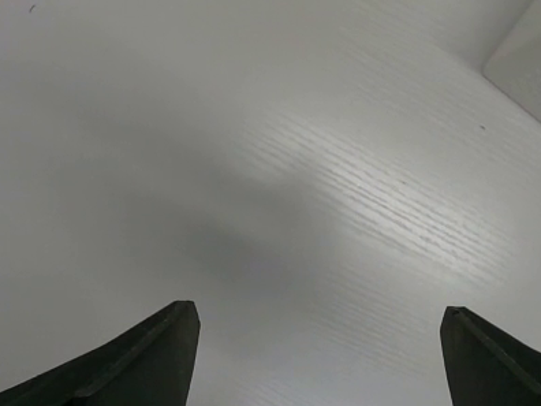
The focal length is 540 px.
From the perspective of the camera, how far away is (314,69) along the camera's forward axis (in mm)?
347

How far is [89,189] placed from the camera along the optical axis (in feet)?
1.18

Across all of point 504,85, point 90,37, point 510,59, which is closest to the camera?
point 510,59

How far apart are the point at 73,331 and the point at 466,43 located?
0.32 m

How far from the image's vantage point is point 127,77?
354mm

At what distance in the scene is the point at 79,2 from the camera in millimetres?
354

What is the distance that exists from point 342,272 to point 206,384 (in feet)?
0.39

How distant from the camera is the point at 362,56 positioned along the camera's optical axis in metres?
0.35

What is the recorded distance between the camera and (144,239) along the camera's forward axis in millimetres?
358

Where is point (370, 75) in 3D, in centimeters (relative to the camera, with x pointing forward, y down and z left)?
(34.6, -8.1, -6.5)

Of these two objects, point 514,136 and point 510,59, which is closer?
point 510,59

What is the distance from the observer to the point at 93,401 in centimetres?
8.5

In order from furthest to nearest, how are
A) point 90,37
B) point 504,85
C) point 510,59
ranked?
point 90,37 > point 504,85 > point 510,59

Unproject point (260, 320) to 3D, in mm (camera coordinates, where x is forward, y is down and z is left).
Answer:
(356, 78, 7)

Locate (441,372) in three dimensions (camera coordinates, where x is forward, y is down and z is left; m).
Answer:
(0.352, 0.116, -0.117)

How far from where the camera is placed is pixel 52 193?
0.36m

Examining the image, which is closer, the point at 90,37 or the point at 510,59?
the point at 510,59

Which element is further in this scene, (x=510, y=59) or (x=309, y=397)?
(x=309, y=397)

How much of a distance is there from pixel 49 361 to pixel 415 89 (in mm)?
300

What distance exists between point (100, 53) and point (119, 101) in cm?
3.1

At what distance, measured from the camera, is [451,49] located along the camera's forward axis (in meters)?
0.34

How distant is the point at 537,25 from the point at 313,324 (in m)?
0.22

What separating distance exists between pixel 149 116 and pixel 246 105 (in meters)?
0.06
